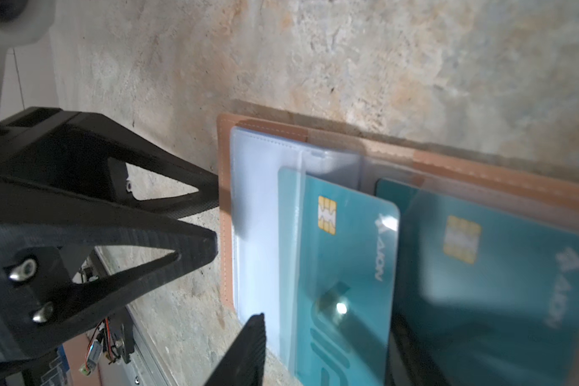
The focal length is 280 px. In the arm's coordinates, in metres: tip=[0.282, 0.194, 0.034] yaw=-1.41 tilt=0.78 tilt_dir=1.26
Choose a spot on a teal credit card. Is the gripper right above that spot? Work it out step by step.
Teal credit card: at (345, 268)
Spot straight below the gripper: (338, 317)
Error right in the picture ~ 0.002 m
Error up in the picture ~ 0.019 m
Picture right, in the arm's axes = (cos(yaw), sin(yaw)) = (cos(-1.41), sin(-1.41)) = (0.160, -0.987)
Picture up, in the arm's axes = (-sin(yaw), cos(yaw)) = (0.987, 0.160)
Move = error right * picture right + error up * picture up = 0.002 * (0.160, -0.987) + 0.019 * (0.987, 0.160) = (0.019, 0.001) m
New position = tip + move = (0.282, 0.194) + (0.019, 0.001) = (0.301, 0.195) m
Length of the move = sqrt(0.019**2 + 0.001**2) = 0.019 m
Lined up (within 0.02 m)? 0.019 < 0.02, so yes
